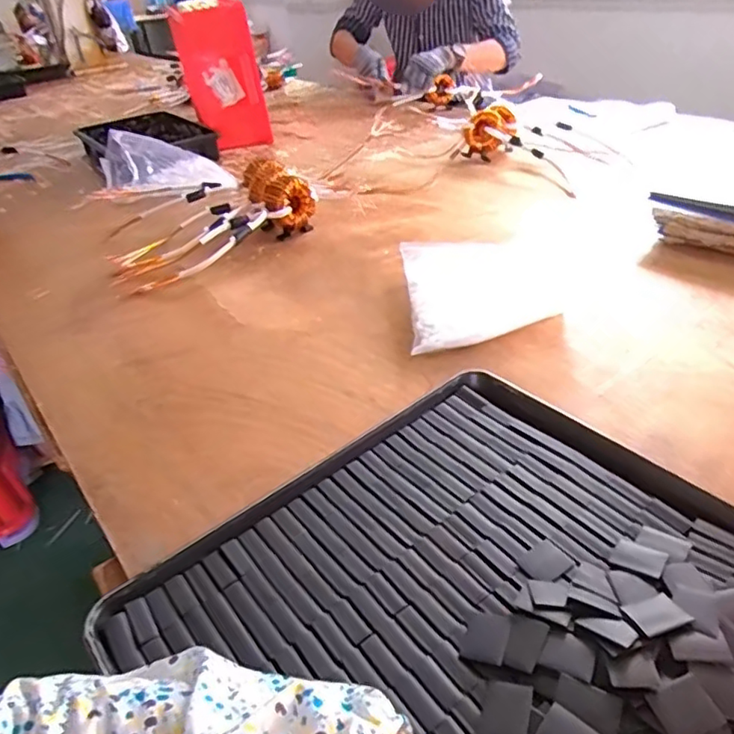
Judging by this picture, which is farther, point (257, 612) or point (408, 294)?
point (408, 294)

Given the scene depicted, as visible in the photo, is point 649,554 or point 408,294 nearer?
point 649,554

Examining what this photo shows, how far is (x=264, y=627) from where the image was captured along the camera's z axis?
39.2 centimetres

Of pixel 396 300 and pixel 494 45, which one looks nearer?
pixel 396 300

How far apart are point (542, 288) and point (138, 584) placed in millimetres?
550

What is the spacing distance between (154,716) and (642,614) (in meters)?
0.281

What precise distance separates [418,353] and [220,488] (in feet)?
0.824

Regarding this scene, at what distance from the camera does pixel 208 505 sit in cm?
50.8

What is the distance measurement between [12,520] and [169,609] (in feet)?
3.857

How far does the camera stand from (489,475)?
0.480 m

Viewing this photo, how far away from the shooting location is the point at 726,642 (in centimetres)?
34.1

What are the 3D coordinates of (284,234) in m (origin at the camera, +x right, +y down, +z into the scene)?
(-0.133, -0.215, 0.945)

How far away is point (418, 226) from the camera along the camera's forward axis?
950 mm

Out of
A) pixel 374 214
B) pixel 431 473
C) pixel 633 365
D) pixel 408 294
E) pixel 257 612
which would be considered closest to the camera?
pixel 257 612

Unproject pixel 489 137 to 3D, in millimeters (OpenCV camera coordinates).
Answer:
(236, -446, 1125)

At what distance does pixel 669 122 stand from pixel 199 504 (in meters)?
1.459

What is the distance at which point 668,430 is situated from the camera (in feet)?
1.733

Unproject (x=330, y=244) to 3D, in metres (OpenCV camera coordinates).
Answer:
(-0.057, -0.189, 0.900)

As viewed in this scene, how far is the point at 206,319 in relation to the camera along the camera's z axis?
73.5cm

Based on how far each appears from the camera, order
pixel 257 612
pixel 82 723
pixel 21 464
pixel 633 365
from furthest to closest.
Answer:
pixel 21 464, pixel 633 365, pixel 257 612, pixel 82 723

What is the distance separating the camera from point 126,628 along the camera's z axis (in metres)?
0.396

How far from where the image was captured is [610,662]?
33.9 cm

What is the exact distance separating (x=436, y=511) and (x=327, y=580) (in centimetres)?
9.7
